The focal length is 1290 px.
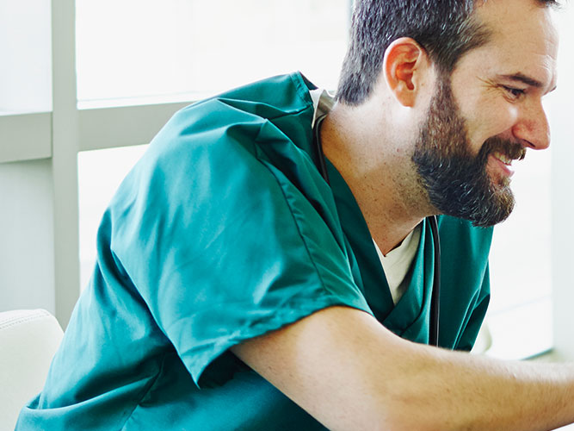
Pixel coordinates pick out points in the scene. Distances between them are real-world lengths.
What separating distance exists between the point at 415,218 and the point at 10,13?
1.04m

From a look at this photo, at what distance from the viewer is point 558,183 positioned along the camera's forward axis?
10.9ft

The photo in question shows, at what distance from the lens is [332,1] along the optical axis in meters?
2.99

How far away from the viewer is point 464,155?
4.51ft

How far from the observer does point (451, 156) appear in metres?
1.37

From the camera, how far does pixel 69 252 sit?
7.43ft

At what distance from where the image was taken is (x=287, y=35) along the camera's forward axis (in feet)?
9.49

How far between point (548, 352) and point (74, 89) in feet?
5.70

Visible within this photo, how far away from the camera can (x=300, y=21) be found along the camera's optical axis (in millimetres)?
2919

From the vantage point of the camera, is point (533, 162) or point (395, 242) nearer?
point (395, 242)

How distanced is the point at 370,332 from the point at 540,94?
0.37 meters

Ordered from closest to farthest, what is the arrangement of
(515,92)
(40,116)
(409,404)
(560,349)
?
(409,404)
(515,92)
(40,116)
(560,349)

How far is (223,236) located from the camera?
47.7 inches

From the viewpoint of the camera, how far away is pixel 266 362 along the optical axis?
3.99 feet

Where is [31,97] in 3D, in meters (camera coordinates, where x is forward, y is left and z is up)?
(2.21, 0.42, 0.20)

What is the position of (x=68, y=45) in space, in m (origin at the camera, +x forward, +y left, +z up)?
(2.20, 0.36, 0.28)

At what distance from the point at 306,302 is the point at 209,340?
10 cm

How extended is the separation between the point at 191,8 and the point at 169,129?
1.34m

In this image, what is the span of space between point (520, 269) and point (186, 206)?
8.24 feet

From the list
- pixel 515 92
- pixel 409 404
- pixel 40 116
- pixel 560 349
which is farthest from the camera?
pixel 560 349

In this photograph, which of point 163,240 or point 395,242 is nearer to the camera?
point 163,240

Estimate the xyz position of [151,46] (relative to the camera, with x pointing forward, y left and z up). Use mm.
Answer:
(2554, 260, 326)
